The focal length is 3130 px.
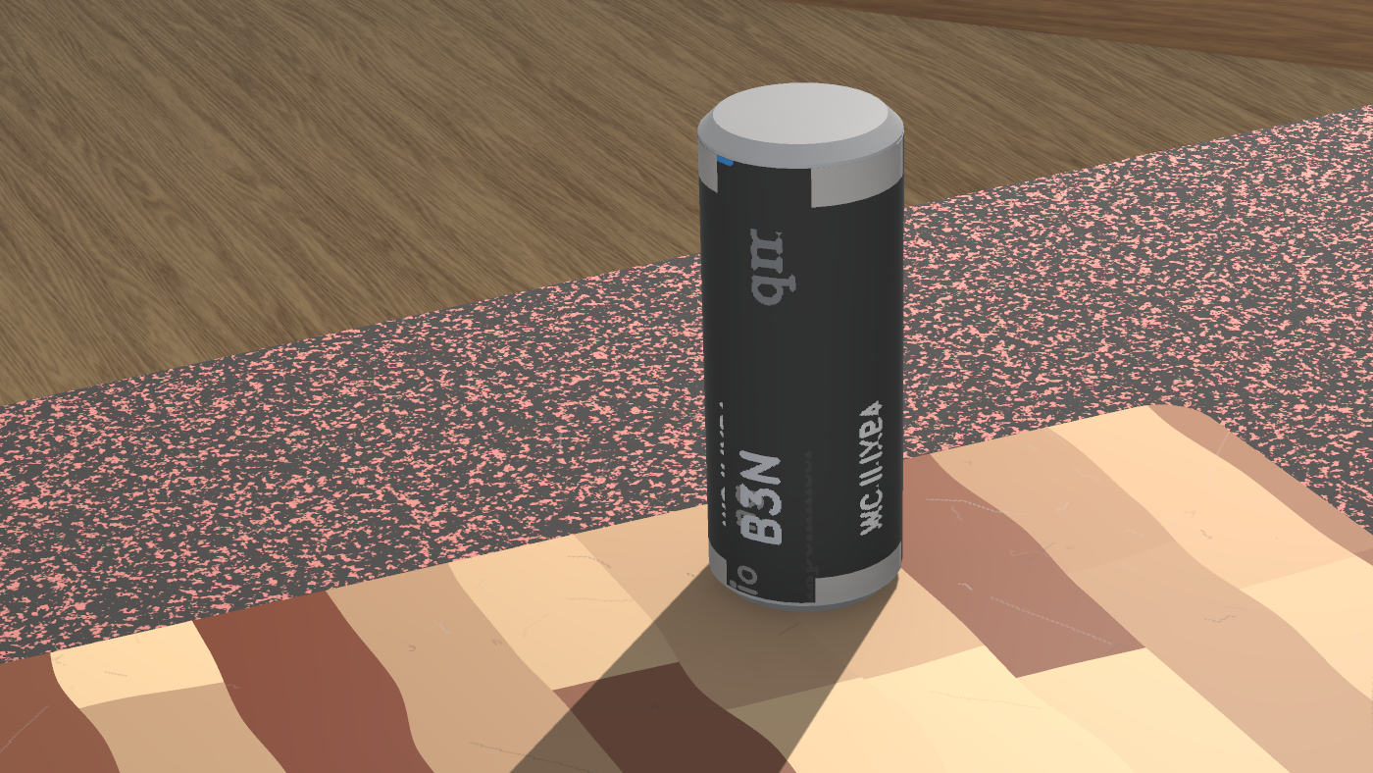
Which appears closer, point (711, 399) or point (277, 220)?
point (711, 399)

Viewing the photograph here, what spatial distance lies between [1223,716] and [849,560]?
0.355 feet

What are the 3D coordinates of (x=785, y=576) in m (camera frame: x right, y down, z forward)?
(0.026, 0.050, 0.833)

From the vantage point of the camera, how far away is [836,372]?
2.649 feet

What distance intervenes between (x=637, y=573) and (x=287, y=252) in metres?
2.696

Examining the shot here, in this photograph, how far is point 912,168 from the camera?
369.8 cm

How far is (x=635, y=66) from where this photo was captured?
4047 millimetres

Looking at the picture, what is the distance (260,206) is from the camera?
364.3 cm

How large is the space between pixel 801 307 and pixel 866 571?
0.082 m

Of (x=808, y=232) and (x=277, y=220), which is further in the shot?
(x=277, y=220)

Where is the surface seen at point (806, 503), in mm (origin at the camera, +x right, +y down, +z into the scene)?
(32, 31, 822)

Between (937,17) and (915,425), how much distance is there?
10.760 feet

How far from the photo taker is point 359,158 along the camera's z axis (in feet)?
12.384

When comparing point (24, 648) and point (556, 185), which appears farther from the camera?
point (556, 185)

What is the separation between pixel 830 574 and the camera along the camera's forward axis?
32.76 inches

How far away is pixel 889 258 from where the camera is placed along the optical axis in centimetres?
80.5

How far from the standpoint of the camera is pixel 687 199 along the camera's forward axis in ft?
11.900
